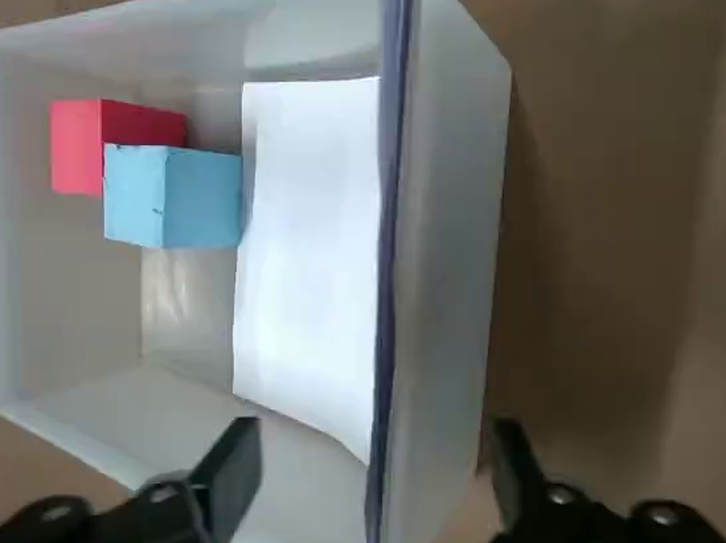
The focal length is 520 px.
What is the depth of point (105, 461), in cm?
28.2
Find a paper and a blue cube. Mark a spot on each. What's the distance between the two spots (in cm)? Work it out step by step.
Paper: pixel (304, 326), depth ≈ 32.4 cm
Blue cube: pixel (169, 196), depth ≈ 29.7 cm
Gap across the image ≈ 10.8 cm
Depth gap = 32.4 - 29.7 = 2.7 cm
Straight-line distance = √(gap across the image² + depth gap²) = √(10.8² + 2.7²) = 11.1 cm
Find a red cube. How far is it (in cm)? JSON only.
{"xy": [87, 123], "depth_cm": 32.3}
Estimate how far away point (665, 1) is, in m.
0.21
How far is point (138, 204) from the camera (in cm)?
30.4
